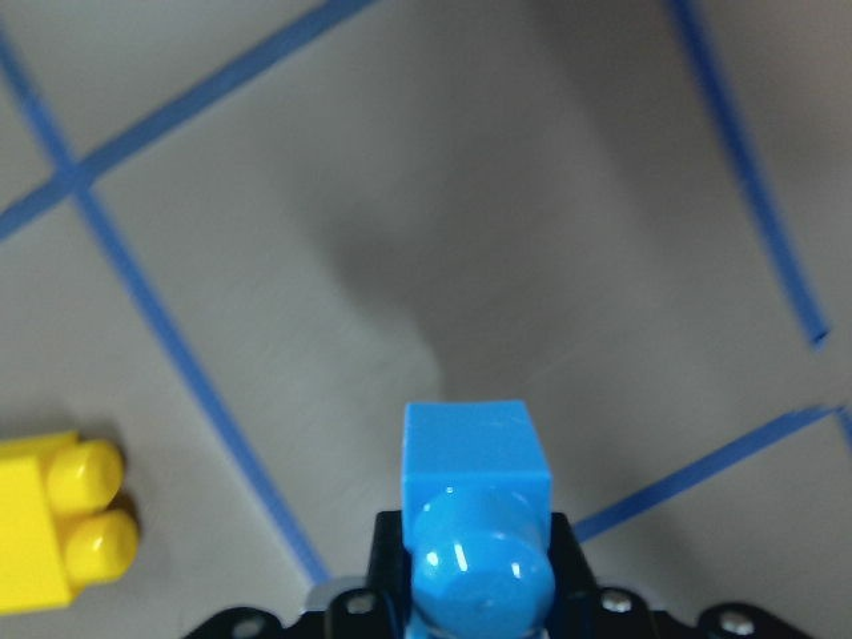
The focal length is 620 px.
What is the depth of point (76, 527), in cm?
27.3
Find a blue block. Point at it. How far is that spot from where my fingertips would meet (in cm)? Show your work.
Where the fingertips would meet: pixel (477, 543), depth ≈ 16.0 cm
Blue block: pixel (477, 482), depth ≈ 13.0 cm
Forward = object depth - fingertip depth = 13.0 - 16.0 = -3.0 cm
Right of the fingertips ≈ -0.2 cm
Down from the fingertips ≈ -2.4 cm
Total distance = sqrt(forward^2 + right^2 + down^2) = sqrt((-3.0)^2 + (-0.2)^2 + (-2.4)^2) = 3.8 cm
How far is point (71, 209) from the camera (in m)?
0.276
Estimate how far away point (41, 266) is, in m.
0.280
